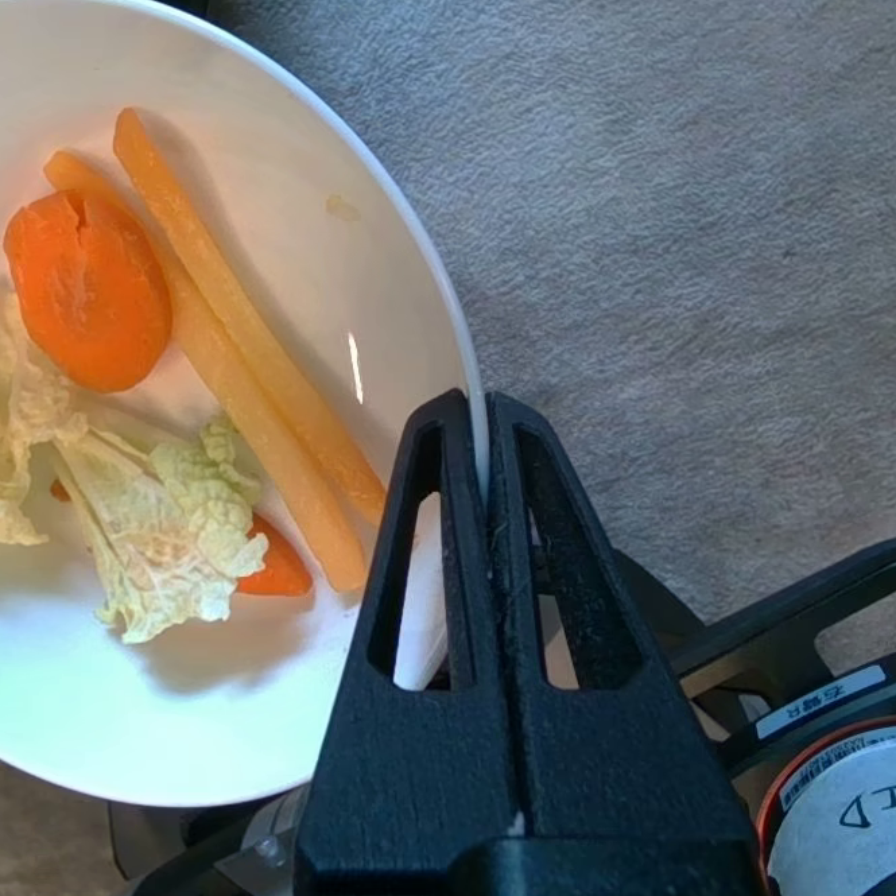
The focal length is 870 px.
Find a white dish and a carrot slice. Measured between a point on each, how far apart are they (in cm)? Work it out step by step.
White dish: at (173, 721), depth ≈ 15.8 cm
Carrot slice: at (84, 263), depth ≈ 15.1 cm
Offset in the image plane ≈ 8.3 cm
Depth offset = 15.8 - 15.1 = 0.7 cm
Distance = sqrt(offset in the image plane^2 + depth offset^2) = sqrt(8.3^2 + 0.7^2) = 8.3 cm
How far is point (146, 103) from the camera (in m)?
0.143
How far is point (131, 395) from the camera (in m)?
0.166
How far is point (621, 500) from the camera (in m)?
0.796
